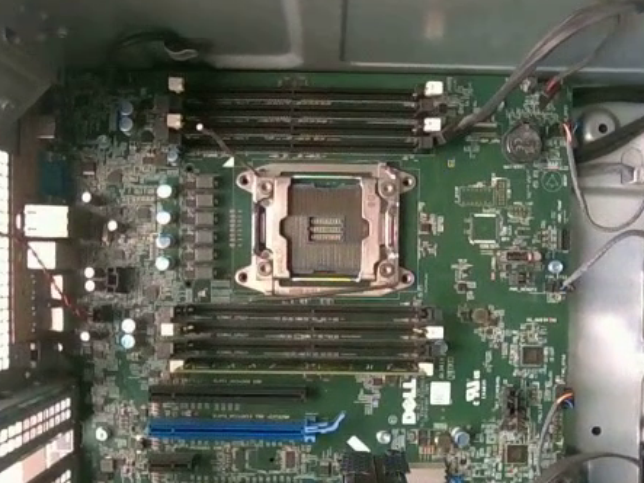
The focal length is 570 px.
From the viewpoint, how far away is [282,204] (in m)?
0.33

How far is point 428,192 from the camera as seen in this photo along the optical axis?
338mm

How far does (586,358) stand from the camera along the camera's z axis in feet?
1.13

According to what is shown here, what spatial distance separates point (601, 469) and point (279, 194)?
0.26 meters

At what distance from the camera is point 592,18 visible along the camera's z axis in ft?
0.82

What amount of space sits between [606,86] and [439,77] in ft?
0.35

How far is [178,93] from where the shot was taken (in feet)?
1.08

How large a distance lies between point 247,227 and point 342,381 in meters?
0.11

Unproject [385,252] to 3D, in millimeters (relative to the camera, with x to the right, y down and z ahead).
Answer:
(37, 7, 332)

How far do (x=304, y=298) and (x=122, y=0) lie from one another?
177 mm

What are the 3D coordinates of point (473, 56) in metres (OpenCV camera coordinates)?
(0.083, -0.102, 0.319)

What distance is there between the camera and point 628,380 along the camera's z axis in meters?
0.34

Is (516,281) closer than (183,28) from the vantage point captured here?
No

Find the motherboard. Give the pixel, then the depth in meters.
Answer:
(484,213), 0.337 meters

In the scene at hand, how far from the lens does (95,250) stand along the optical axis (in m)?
0.34

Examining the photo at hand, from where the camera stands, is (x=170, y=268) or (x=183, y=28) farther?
(x=170, y=268)

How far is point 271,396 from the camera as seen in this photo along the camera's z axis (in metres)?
0.33
